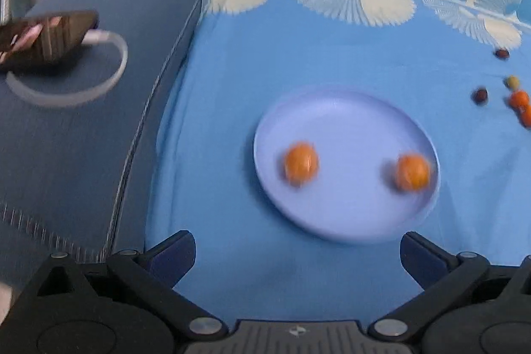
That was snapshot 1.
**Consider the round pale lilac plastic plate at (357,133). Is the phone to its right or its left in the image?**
left

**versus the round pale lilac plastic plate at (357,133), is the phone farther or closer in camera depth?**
closer

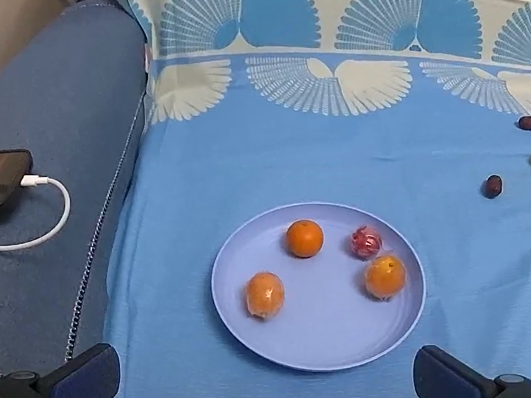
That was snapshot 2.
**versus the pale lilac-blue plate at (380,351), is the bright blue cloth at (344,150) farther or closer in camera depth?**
farther

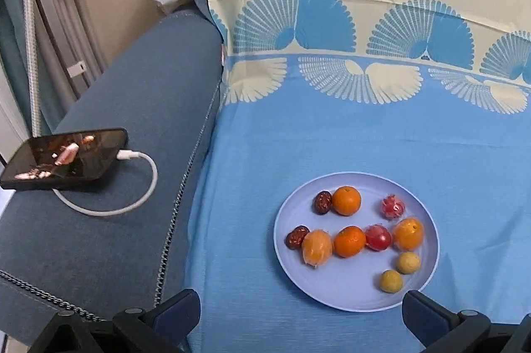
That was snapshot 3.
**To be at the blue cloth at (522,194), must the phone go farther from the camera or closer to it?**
farther

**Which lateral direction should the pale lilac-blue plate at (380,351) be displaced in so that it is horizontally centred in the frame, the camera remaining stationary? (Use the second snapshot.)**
left

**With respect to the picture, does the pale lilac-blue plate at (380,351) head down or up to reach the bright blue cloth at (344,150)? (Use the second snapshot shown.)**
up

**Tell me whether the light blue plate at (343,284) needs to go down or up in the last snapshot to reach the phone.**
up

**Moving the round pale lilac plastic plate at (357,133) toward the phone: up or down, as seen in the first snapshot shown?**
up

